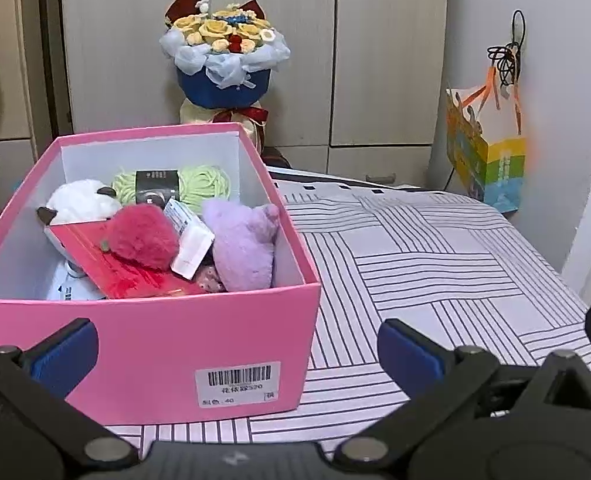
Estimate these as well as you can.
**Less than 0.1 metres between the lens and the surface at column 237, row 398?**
No

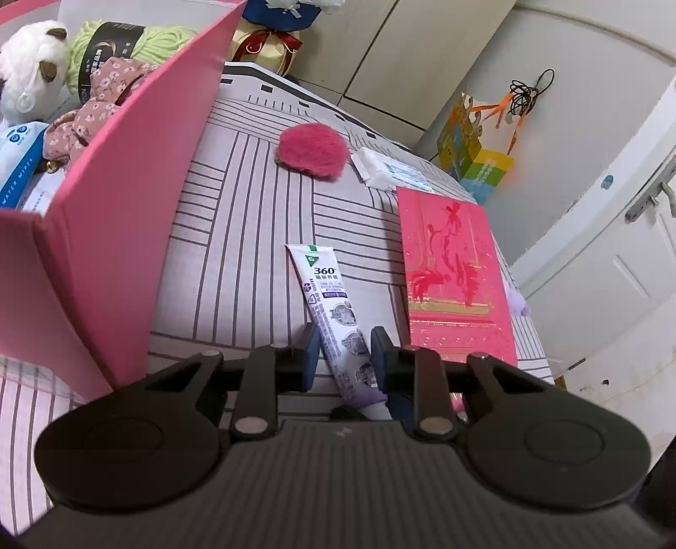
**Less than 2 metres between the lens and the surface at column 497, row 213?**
Yes

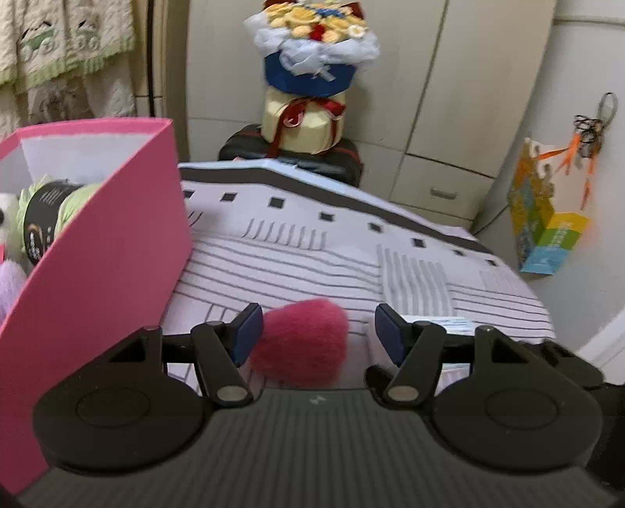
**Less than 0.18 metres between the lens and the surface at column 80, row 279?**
Yes

